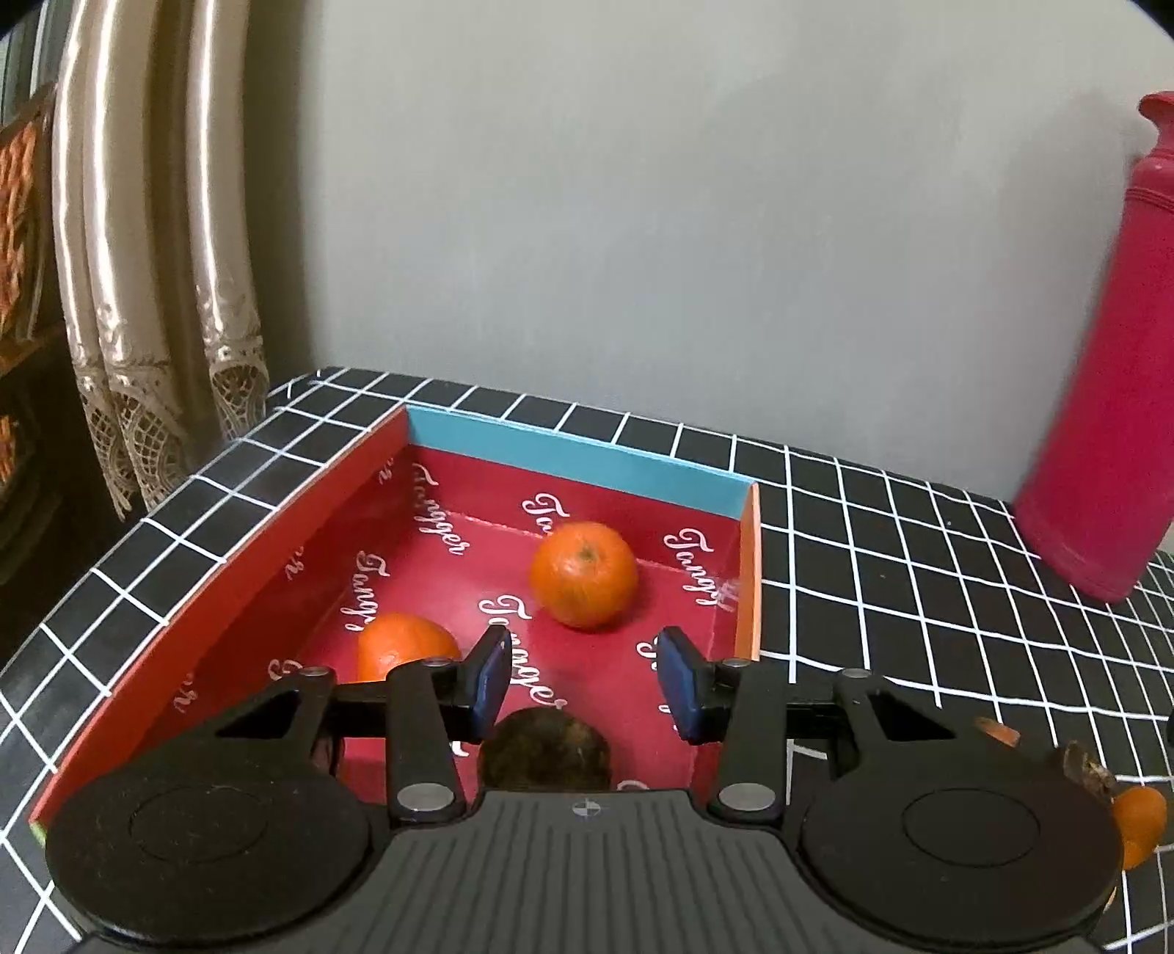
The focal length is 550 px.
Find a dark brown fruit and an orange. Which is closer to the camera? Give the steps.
Dark brown fruit: pixel (547, 753), depth ≈ 14.9 cm
Orange: pixel (585, 563), depth ≈ 21.5 cm
Compare the depths: 14.9 < 21.5
Answer: dark brown fruit
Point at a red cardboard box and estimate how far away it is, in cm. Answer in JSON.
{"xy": [580, 459], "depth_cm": 24.4}
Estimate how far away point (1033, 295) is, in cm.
28.4
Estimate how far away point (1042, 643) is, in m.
0.230
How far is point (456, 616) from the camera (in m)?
0.225
